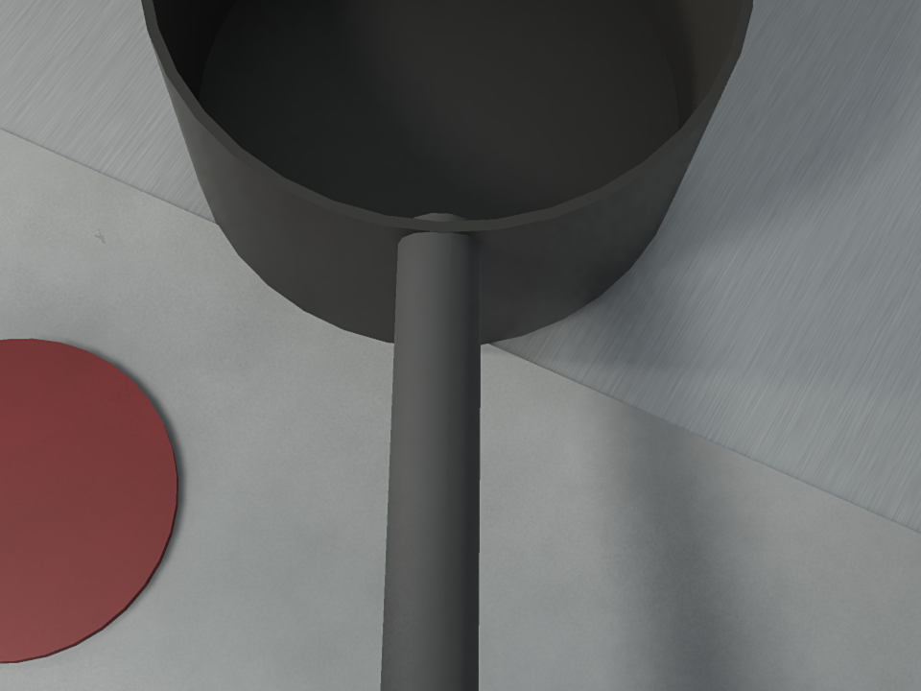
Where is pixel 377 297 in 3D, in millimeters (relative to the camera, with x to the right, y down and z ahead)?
(-24, -14, 449)

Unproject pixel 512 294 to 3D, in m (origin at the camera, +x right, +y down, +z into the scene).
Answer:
(0.015, -0.015, 0.447)

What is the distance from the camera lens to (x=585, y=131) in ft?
1.670

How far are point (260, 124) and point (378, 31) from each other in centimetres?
5.2

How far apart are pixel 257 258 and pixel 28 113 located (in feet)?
0.334

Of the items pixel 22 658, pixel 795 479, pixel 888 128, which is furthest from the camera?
pixel 888 128

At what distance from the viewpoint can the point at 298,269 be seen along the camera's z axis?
1.482 feet

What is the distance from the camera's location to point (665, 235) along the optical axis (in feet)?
1.651

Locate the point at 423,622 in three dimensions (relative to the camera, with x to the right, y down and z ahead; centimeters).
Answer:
(-0.8, 6.1, 34.2)

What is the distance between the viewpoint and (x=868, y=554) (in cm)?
46.8

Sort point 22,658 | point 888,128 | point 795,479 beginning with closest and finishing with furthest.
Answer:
1. point 22,658
2. point 795,479
3. point 888,128

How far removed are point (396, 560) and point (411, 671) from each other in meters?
0.028

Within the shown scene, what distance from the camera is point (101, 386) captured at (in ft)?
1.551

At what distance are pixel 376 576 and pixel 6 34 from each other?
8.80 inches

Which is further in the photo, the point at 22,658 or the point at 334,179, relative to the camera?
the point at 334,179

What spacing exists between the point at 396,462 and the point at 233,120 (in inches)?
7.13

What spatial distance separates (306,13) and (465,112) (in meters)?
0.065

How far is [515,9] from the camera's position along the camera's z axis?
20.62 inches

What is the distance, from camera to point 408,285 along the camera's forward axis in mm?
391

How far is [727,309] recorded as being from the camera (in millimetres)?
495

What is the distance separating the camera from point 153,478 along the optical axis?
0.464 m

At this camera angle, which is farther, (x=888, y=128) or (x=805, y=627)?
(x=888, y=128)
